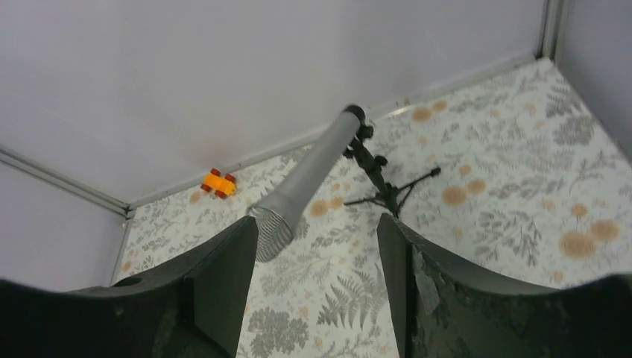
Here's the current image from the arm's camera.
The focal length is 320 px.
Where along the depth axis is point 16,150, counting from the camera, in mm? Number only.

780

Looking at this photo, would you say point 179,282 is nearer to the camera than point 384,57? Reply YES or NO.

YES.

camera to point 19,48 distance pls
I need it in mm. Number only.

569

Estimate depth: point 82,89. I need it in mm. Number only.

645

How much distance separates the camera from point 124,152, in mm? Number only.

809

What distance is there between point 124,152 and point 16,150, in mm? Number only.

250

How far is point 370,89 from me, looking through this camera, in mm? Number only.

695

Point 19,48 and point 384,57: distance, in mm? Number only.

665

